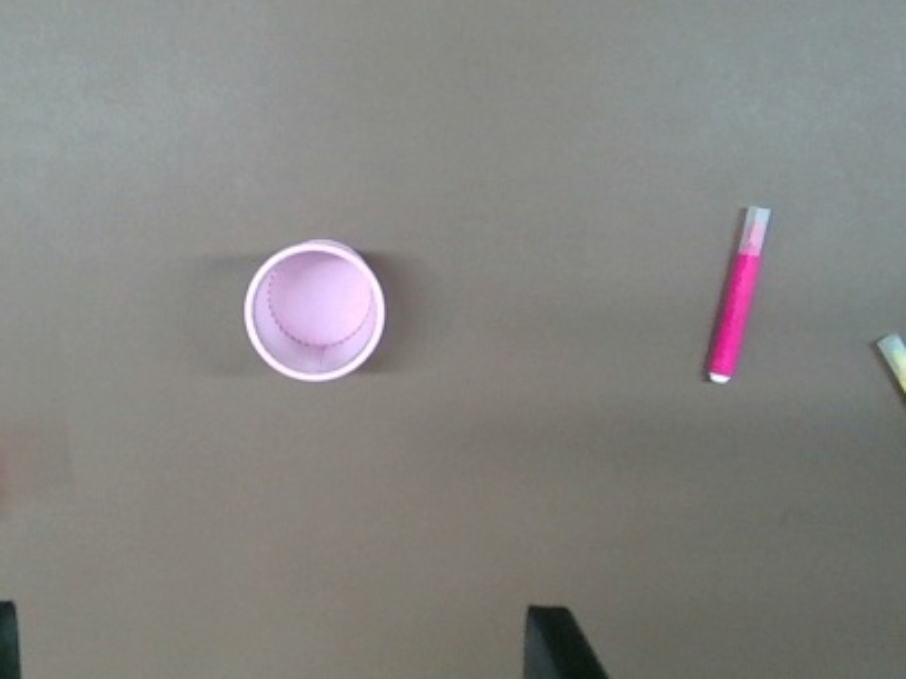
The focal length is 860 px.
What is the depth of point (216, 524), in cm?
68.7
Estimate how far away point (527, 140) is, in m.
0.631
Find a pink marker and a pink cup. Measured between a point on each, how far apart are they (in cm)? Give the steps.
Pink marker: pixel (756, 216), depth ~ 63.2 cm
Pink cup: pixel (311, 298), depth ~ 64.5 cm
Difference in the image plane ~ 33.4 cm
Depth difference = 64.5 - 63.2 = 1.3 cm
Distance = sqrt(difference in the image plane**2 + depth difference**2) = sqrt(33.4**2 + 1.3**2) = 33.4 cm
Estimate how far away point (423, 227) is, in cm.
64.4
